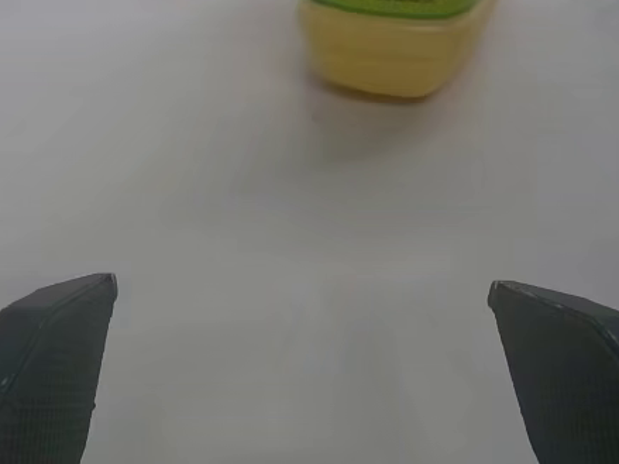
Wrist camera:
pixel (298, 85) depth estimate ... 0.235 m.
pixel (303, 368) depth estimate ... 0.146 m.
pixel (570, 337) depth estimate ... 0.079 m.
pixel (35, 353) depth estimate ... 0.065 m.
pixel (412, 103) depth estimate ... 0.226 m.
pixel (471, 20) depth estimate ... 0.202 m.
